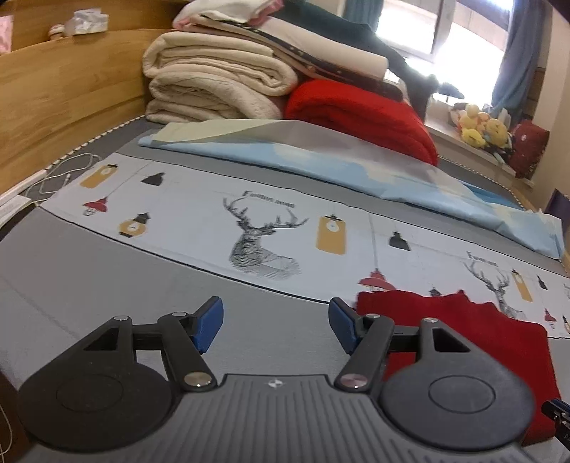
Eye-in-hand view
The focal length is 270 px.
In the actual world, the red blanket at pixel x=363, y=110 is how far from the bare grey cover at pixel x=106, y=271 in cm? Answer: 81.1
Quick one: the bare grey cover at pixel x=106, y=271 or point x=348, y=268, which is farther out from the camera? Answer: point x=348, y=268
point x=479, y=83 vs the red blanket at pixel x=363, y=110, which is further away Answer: point x=479, y=83
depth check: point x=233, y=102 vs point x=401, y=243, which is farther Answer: point x=233, y=102
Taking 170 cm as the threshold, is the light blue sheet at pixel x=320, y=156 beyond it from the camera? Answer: Nope.
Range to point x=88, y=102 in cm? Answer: 63.7
